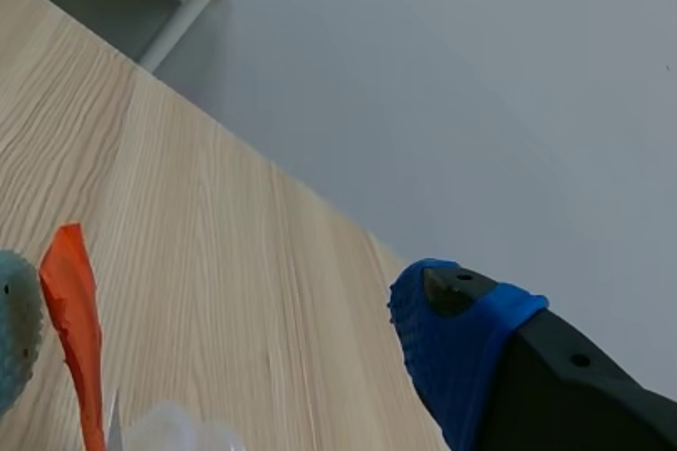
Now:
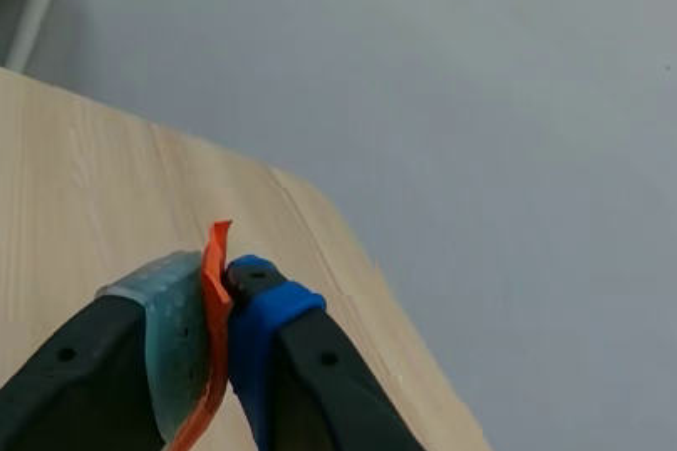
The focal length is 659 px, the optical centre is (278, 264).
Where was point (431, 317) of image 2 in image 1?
hidden
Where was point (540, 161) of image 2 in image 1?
[622, 301]
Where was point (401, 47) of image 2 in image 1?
[513, 156]
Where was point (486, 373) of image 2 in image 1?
out of view
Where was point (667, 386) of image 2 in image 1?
out of view
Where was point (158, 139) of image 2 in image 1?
[274, 180]
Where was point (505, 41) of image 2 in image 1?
[617, 177]
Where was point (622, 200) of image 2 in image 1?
out of view
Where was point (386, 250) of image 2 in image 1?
hidden
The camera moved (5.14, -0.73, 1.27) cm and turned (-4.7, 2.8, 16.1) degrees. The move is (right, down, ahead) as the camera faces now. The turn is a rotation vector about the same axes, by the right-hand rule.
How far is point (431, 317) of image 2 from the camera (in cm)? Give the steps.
In image 1: hidden, so can't triangulate
Depth ≈ 99.3 cm
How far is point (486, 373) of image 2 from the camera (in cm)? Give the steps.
In image 1: out of view, so can't triangulate
Depth ≈ 98.1 cm
